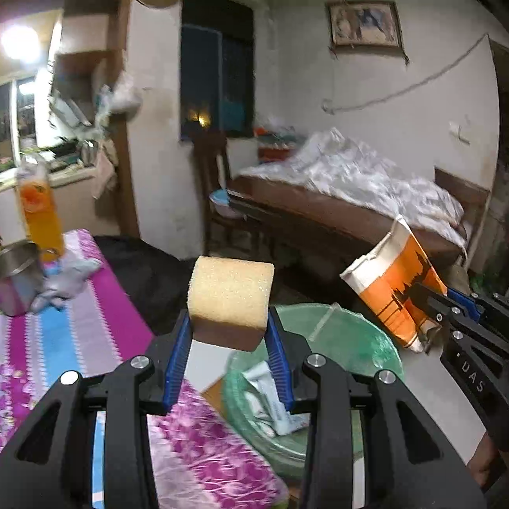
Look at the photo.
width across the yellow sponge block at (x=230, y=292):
3.9 centimeters
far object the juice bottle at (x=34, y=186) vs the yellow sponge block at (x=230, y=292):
The juice bottle
